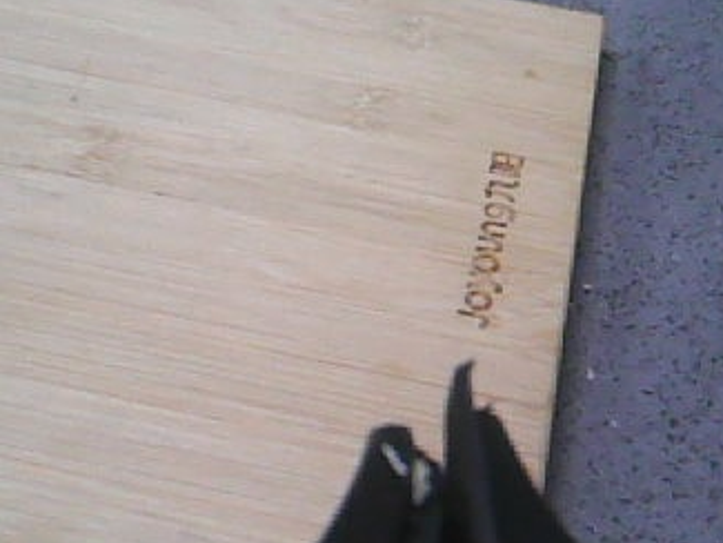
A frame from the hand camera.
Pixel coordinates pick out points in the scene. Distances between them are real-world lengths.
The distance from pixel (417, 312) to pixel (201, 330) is 6 centimeters.
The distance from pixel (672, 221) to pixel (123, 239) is 17 centimeters.
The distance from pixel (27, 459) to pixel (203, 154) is 11 centimeters.
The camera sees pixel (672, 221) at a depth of 34 centimeters.
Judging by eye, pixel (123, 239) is 30 centimeters from the camera.
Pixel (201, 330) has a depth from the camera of 28 centimeters.
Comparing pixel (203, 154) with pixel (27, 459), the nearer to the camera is pixel (27, 459).
